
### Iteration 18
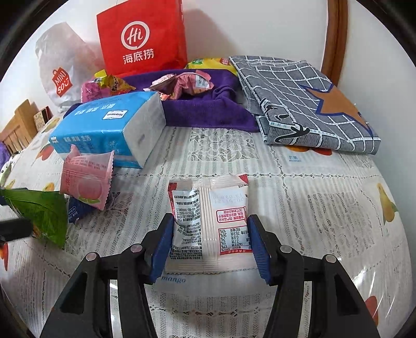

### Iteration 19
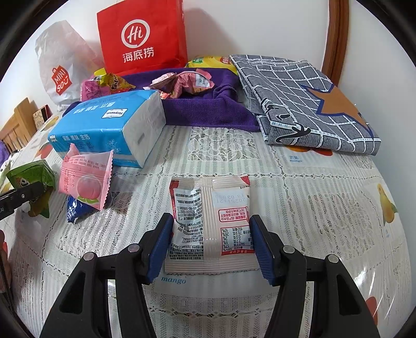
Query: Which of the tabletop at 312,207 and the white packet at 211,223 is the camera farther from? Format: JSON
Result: {"result": "tabletop"}
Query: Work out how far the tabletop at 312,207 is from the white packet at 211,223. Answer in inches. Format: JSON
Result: {"result_in": 3.9}
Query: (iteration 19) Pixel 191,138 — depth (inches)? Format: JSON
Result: {"result_in": 7.5}
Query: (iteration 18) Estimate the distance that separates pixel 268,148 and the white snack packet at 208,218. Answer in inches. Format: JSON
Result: {"result_in": 4.7}
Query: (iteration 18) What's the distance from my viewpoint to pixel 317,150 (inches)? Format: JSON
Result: {"result_in": 7.1}
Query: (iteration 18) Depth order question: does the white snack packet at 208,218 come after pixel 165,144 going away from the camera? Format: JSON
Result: {"result": false}
